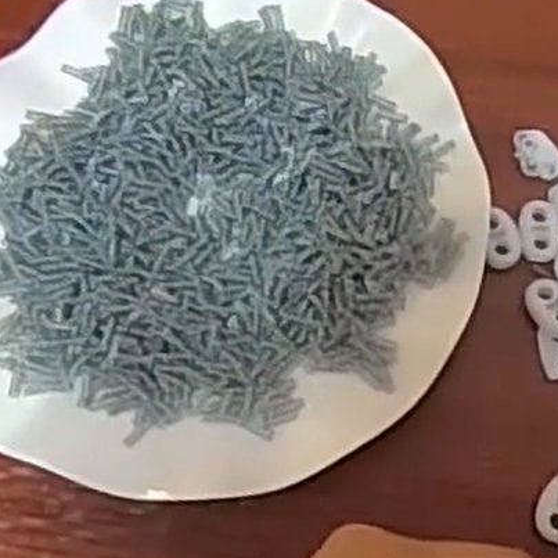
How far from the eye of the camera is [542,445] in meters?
0.349

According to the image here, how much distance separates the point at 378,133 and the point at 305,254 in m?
0.051

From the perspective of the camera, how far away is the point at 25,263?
14.40 inches

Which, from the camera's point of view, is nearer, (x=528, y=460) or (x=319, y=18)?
(x=528, y=460)

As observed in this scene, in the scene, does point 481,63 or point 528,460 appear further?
point 481,63

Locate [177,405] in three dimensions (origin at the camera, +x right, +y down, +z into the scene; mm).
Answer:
(-32, 40, 353)

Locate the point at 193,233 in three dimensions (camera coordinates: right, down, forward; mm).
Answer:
(-29, -16, 371)

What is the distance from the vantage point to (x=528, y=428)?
35.1 centimetres

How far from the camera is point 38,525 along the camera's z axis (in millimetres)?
364

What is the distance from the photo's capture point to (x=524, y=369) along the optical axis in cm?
35.7

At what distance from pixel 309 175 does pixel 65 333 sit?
95mm

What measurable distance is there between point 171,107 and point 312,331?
95 mm

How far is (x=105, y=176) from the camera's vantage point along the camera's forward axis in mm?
376

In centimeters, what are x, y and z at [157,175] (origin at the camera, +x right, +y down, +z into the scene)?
(-4.2, -3.6, 37.5)

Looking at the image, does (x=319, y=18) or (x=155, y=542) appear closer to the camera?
(x=155, y=542)

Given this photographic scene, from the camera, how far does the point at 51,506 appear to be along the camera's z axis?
36.4 centimetres

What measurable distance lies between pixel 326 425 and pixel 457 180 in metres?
0.093

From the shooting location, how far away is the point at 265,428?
1.130 ft

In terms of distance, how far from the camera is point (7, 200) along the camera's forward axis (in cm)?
37.2

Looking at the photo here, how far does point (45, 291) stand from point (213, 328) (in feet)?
0.185
